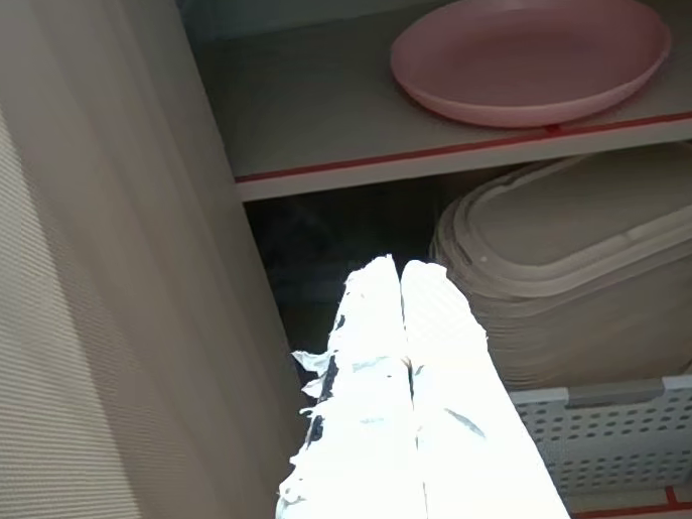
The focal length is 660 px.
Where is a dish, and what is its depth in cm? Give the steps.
Position in the image: (532, 52)
Edges: (391, 70), (671, 44)
Apparent size = √((671 - 391)² + (70 - 44)²) = 281 px
True size ≈ 19.3 cm
Depth = focal length · true size / apparent size = 660 · 19.3 / 281 = 45.3 cm
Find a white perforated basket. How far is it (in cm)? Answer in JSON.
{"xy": [636, 427], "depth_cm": 59.3}
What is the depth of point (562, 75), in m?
0.471
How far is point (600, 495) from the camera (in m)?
0.675
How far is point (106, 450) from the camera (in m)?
0.244
